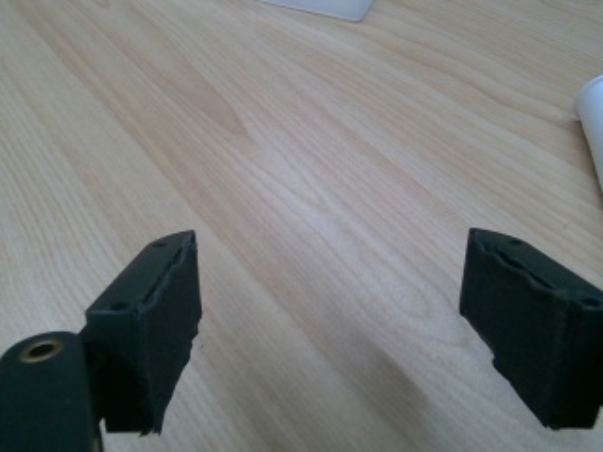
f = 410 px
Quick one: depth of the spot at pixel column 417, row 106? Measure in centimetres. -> Roughly 19.1 centimetres.
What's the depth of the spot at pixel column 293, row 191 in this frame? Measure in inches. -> Roughly 6.3 inches.
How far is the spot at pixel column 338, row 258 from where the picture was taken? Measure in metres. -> Roughly 0.142 metres.
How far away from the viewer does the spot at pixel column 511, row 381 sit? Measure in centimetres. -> Roughly 8.1 centimetres.
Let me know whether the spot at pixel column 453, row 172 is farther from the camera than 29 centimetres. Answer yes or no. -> No.
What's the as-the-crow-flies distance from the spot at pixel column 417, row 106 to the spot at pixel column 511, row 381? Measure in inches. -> Roughly 5.5 inches.
